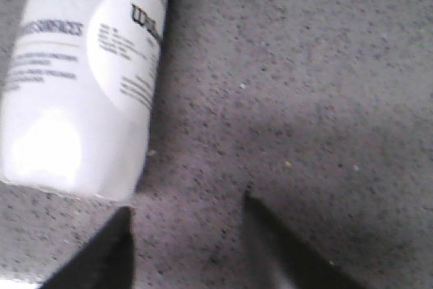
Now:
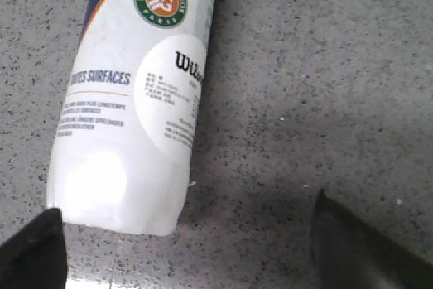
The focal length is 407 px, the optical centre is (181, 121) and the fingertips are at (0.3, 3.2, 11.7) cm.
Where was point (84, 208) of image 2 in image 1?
[34, 168]
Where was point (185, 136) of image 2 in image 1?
[142, 95]
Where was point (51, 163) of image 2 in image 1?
out of view
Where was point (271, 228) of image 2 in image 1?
[231, 197]
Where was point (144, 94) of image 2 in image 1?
[97, 46]
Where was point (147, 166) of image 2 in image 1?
[101, 122]
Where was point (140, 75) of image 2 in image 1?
[92, 26]
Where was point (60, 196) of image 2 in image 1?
[7, 156]
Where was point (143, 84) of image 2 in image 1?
[96, 36]
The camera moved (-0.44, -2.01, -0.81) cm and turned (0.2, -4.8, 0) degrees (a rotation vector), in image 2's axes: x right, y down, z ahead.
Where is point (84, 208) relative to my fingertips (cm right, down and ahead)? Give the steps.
Same point in image 1: (34, 168)
Lens distortion: small
Without the rotation = (34, 168) rotated by (-0.2, 4.8, 0) degrees = (71, 168)
Disparity in y = 168 − 208 = -40 px
Pixels from centre = 168 − 121 = 47 px
Depth = (focal length × move down − pixels from centre × move ahead) ÷ disparity = (407 × (-2.01) − 47 × (-0.81)) ÷ (-40) = (-818.07 − (-38.07)) ÷ (-40) = -780 ÷ (-40) = 19.5 cm
Right of the camera = (x − centre x) × depth ÷ focal length = (84 − 181) × 19.5 ÷ 407 = -4.6 cm
Down from the camera = (y − centre y) × depth ÷ focal length = (208 − 121) × 19.5 ÷ 407 = 4.2 cm
Offset = (right, down, depth) − fingertips = (-4.6, 4.2, 19.5) − (0.3, 3.2, 11.7) = (-4.9, 1.0, 7.8) cm
Between the fingers? no
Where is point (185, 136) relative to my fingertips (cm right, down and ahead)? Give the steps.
Same point in image 1: (142, 95)
Lens distortion: small
Without the rotation = (142, 95) rotated by (-0.2, 4.8, 0) degrees = (176, 97)
Disparity in y = 97 − 136 = -39 px
Pixels from centre = 97 − 121 = -24 px
Depth = (focal length × move down − pixels from centre × move ahead) ÷ disparity = (407 × (-2.01) − (-24) × (-0.81)) ÷ (-39) = (-818.07 − 19.44) ÷ (-39) = -837.51 ÷ (-39) = 21.5 cm
Right of the camera = (x − centre x) × depth ÷ focal length = (185 − 181) × 21.5 ÷ 407 = 0.2 cm
Down from the camera = (y − centre y) × depth ÷ focal length = (136 − 121) × 21.5 ÷ 407 = 0.8 cm
Offset = (right, down, depth) − fingertips = (0.2, 0.8, 21.5) − (0.3, 3.2, 11.7) = (-0.1, -2.4, 9.8) cm
Between the fingers? no
